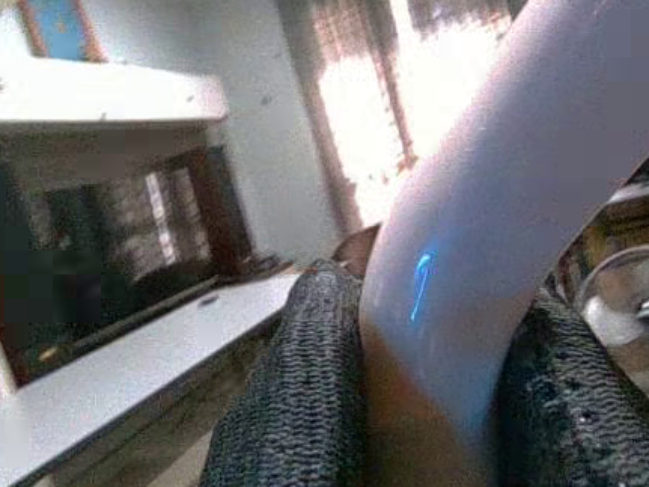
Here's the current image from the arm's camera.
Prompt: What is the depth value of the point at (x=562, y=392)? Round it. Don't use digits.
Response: Six centimetres.

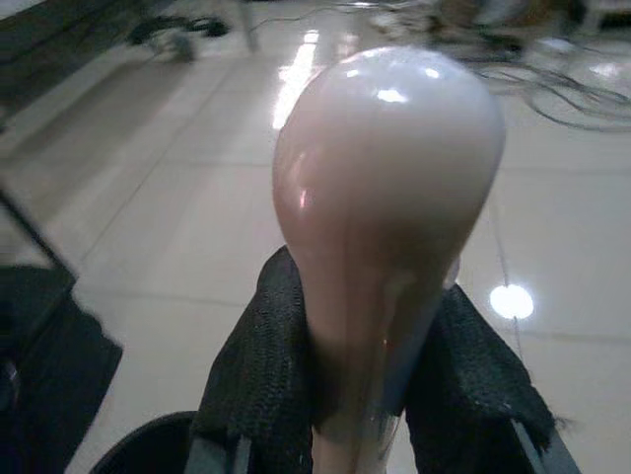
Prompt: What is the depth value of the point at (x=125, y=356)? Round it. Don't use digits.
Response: Eighty-three centimetres.

